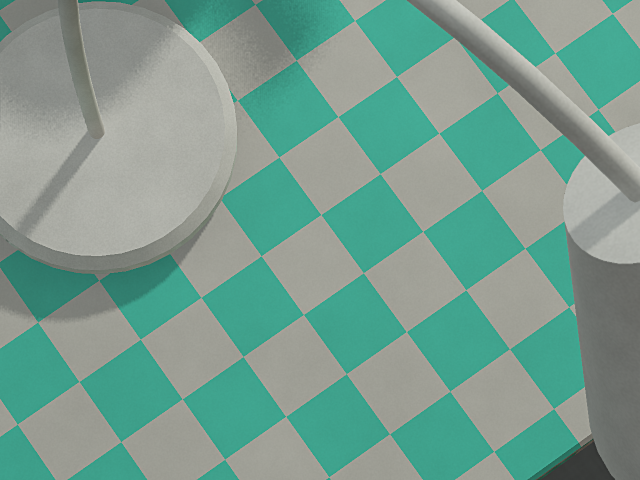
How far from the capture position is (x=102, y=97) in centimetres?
100.3

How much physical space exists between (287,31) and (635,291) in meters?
0.49

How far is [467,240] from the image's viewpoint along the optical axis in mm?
1008

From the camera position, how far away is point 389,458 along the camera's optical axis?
0.99 m

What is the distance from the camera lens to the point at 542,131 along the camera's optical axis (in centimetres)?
101.8

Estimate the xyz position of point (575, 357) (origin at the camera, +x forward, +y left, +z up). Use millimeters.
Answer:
(996, -109, -50)

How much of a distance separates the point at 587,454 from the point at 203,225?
29.38 inches

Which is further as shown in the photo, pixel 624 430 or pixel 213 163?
pixel 213 163

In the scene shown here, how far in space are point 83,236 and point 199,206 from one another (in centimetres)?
5.0

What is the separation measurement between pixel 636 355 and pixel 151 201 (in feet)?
1.48

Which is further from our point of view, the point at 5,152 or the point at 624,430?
the point at 5,152

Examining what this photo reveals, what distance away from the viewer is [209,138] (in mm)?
999

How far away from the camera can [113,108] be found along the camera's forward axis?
100.2cm

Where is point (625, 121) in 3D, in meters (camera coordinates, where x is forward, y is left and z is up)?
(1.019, -0.133, 0.052)

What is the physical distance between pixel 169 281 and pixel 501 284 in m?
0.14

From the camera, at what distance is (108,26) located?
101.0 centimetres

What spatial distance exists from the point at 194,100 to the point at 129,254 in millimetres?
72

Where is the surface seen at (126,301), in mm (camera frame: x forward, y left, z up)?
(1001, 83, -26)

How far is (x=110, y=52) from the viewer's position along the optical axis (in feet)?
3.31

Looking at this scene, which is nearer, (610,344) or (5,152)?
(610,344)

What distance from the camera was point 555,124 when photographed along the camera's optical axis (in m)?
0.55
